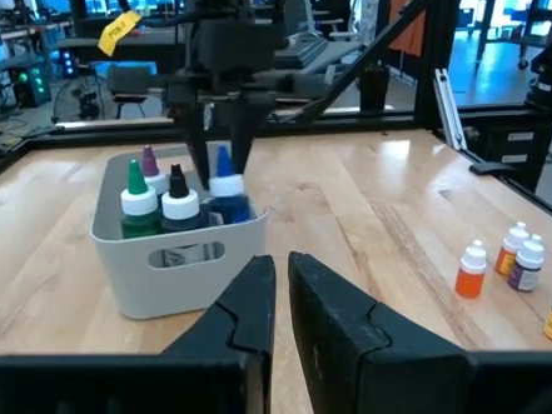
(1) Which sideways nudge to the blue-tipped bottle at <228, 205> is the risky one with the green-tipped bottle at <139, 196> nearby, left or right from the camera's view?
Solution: Left.
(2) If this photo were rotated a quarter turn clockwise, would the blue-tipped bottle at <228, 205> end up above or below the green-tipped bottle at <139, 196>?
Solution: Below.
